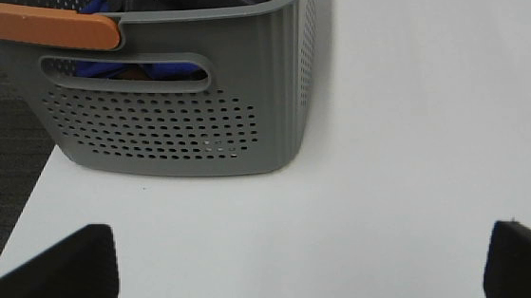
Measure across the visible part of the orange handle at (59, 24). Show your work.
True size ≈ 2.5 cm
Edges: (57, 46), (61, 9)
Size in pixels = √((61 − 57)² + (46 − 9)²) = 37 px
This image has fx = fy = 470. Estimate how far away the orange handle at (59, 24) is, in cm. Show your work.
Depth = focal length × true size / size in pixels = 470 × 2.5 / 37 = 31.8 cm
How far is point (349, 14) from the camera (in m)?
0.621
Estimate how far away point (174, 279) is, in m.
0.383
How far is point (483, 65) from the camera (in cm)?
55.1
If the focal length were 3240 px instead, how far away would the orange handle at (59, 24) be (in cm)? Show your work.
Depth = focal length × true size / size in pixels = 3240 × 2.5 / 37 = 218.9 cm
